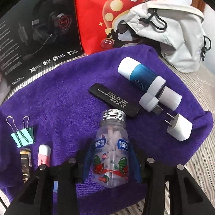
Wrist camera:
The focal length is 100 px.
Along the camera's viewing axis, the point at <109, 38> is 19 cm out.
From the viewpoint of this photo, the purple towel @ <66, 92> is 16 cm away.
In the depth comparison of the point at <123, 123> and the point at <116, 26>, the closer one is the point at <123, 123>.
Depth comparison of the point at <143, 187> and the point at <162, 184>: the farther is the point at <143, 187>.
